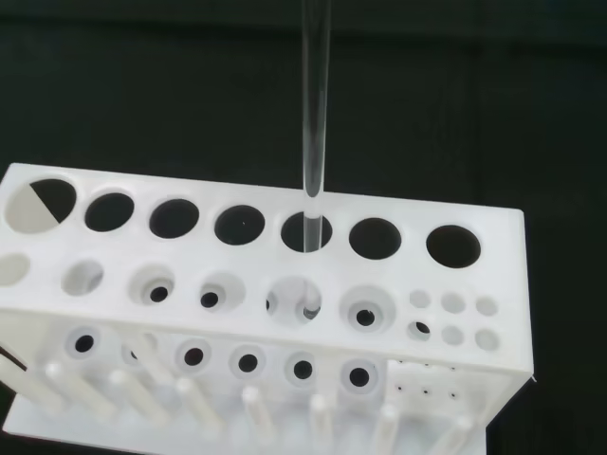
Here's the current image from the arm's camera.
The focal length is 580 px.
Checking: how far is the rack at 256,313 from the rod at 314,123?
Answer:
My estimate is 7.5 centimetres.
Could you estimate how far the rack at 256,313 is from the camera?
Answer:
Roughly 22.0 centimetres.
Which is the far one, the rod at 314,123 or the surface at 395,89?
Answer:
That would be the surface at 395,89.
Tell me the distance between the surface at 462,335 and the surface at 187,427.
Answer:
Close to 14.3 centimetres.
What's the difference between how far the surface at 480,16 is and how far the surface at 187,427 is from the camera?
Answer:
That's about 16.2 centimetres.
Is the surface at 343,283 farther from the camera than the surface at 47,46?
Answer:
Nope
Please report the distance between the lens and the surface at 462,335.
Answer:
21.4 centimetres, roughly.
